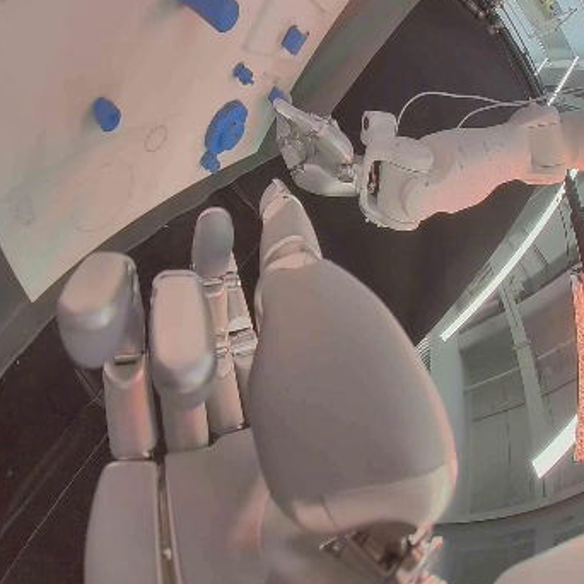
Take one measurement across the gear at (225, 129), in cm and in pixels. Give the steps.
True span ≈ 7.8 cm
Edge pixels: (202, 165), (243, 104)
Span in pixels = √((243 − 202)² + (165 − 104)²) = 73 px
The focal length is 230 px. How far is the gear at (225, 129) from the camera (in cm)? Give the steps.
Distance = focal length × true span / span in pixels = 230 × 7.8 / 73 = 24.6 cm
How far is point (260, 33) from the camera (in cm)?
16.5
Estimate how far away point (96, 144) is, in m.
0.116
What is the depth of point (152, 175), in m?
0.201
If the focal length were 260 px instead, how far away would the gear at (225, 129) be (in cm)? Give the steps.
Distance = focal length × true span / span in pixels = 260 × 7.8 / 73 = 27.8 cm
